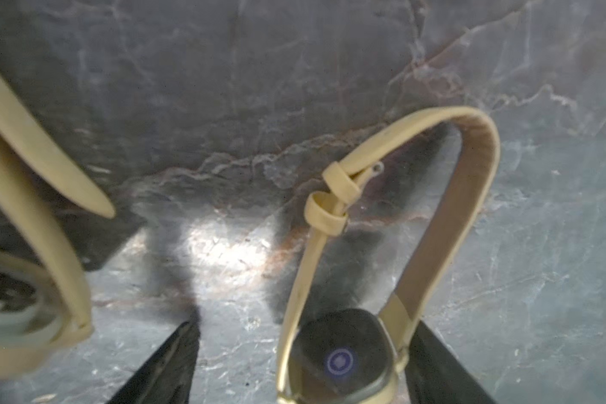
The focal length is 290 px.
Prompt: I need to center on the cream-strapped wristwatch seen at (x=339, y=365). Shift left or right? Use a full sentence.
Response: The cream-strapped wristwatch seen at (x=339, y=365) lies to the gripper's right.

